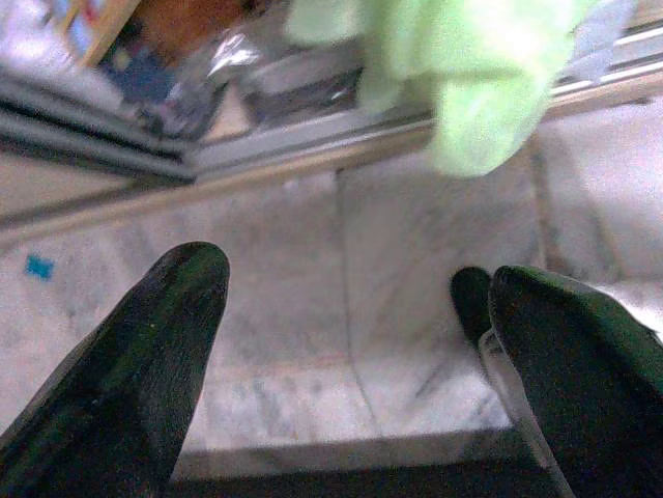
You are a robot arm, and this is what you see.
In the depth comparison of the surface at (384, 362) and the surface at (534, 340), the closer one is the surface at (534, 340).
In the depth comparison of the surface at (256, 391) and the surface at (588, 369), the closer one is the surface at (588, 369).
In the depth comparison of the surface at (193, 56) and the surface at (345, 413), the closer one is the surface at (193, 56).
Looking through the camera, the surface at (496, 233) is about 59.8 centimetres away.
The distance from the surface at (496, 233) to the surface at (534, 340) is 55.0 centimetres.
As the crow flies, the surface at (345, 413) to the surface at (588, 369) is 64.4 centimetres.
